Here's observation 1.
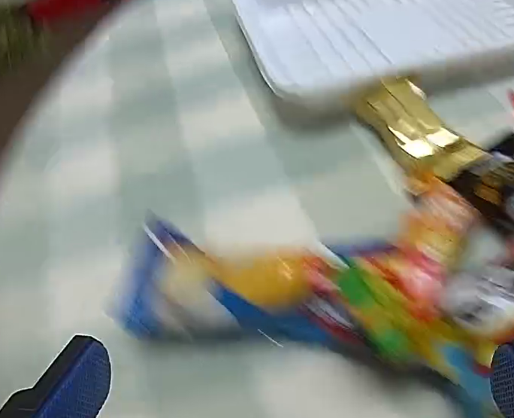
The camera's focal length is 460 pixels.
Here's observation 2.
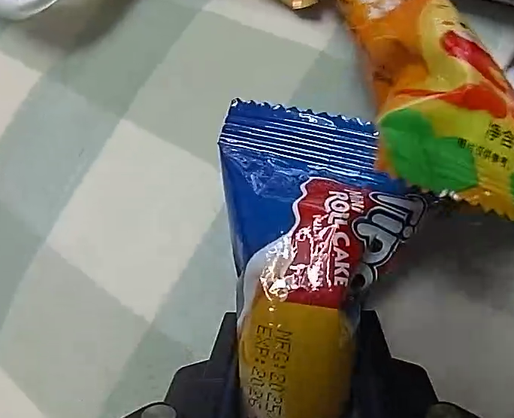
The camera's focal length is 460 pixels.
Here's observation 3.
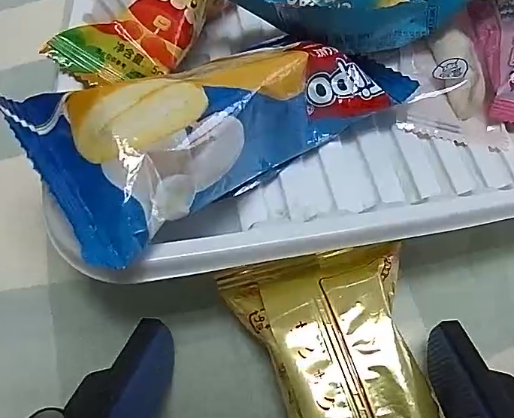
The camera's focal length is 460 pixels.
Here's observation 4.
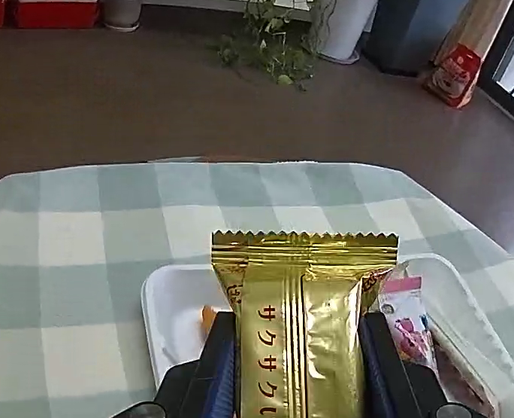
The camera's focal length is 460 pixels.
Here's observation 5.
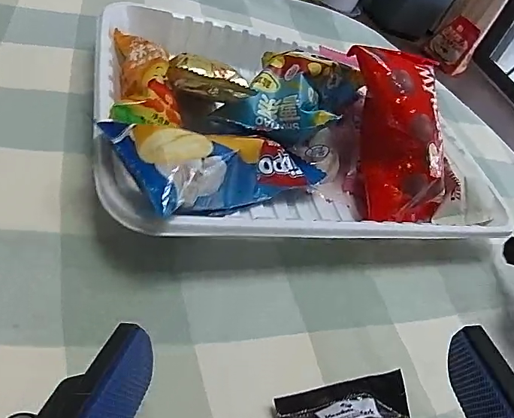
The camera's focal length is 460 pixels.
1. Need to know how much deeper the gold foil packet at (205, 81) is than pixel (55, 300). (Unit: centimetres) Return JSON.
{"answer_cm": 8.9}
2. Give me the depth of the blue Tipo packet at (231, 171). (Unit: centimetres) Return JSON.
{"answer_cm": 21.4}
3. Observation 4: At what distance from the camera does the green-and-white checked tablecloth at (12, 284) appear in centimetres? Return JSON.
{"answer_cm": 30.3}
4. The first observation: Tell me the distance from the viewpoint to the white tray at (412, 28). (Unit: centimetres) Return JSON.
{"answer_cm": 36.6}
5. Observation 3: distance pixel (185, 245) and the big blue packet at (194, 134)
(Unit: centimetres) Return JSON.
{"answer_cm": 2.6}
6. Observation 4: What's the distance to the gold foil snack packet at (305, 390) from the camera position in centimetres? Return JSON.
{"answer_cm": 9.0}
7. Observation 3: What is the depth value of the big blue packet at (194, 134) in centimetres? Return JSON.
{"answer_cm": 10.8}
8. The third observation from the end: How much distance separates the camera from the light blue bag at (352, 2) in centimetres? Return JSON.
{"answer_cm": 14.4}
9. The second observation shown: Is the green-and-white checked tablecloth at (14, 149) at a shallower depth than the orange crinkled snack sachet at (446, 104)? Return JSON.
{"answer": false}
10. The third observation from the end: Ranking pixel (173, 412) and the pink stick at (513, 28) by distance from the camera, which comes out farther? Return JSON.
{"answer": "pink stick at (513, 28)"}
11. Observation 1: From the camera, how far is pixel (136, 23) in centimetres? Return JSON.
{"answer_cm": 47.1}
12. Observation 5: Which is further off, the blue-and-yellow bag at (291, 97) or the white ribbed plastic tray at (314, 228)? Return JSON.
{"answer": "blue-and-yellow bag"}
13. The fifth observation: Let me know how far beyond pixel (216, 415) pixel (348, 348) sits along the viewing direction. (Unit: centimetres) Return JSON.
{"answer_cm": 4.2}
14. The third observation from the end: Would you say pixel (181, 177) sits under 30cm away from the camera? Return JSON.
{"answer": true}
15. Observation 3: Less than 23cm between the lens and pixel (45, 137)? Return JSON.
{"answer": true}
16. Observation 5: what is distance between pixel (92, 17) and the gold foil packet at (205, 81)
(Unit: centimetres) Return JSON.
{"answer_cm": 13.4}
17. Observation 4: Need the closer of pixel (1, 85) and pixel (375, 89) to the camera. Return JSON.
{"answer": "pixel (1, 85)"}
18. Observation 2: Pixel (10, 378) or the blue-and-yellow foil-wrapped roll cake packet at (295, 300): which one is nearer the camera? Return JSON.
{"answer": "blue-and-yellow foil-wrapped roll cake packet at (295, 300)"}
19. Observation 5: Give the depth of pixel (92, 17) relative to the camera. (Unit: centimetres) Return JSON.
{"answer_cm": 31.3}
